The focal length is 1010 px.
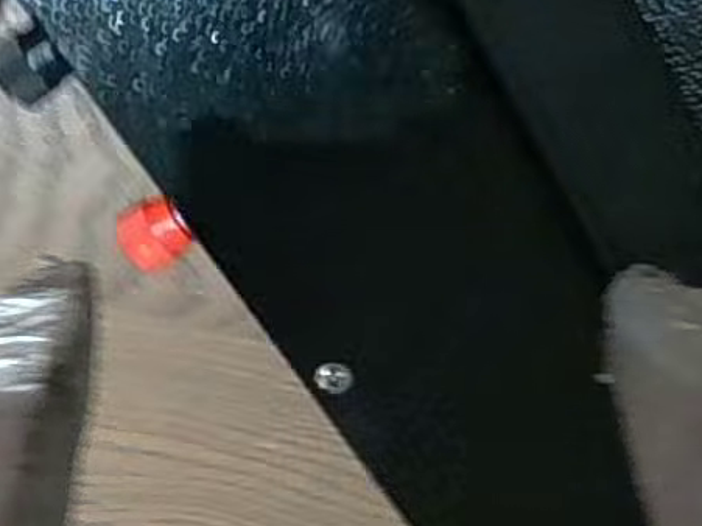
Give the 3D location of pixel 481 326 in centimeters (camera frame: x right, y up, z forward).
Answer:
(3.0, -1.5, 23.6)

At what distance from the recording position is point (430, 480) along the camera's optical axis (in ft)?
0.810

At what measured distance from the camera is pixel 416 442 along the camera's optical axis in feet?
0.798

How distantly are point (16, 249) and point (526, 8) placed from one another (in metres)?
0.247

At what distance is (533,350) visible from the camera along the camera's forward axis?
0.790ft

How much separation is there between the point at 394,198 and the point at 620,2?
59mm

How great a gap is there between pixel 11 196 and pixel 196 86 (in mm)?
191

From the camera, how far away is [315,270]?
22.5 cm

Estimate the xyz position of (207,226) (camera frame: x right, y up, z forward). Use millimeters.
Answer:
(-31, 8, 217)

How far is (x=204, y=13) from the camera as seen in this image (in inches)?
7.97

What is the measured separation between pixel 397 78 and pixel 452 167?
2.3 cm

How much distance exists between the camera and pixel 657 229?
0.216 meters

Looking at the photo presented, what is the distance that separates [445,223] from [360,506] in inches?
9.48

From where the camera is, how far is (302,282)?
0.740 feet

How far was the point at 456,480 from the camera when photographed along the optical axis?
0.248 meters

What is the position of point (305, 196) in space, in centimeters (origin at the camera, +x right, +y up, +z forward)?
(-1.0, 1.4, 21.9)

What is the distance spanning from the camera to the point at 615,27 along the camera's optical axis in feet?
0.661
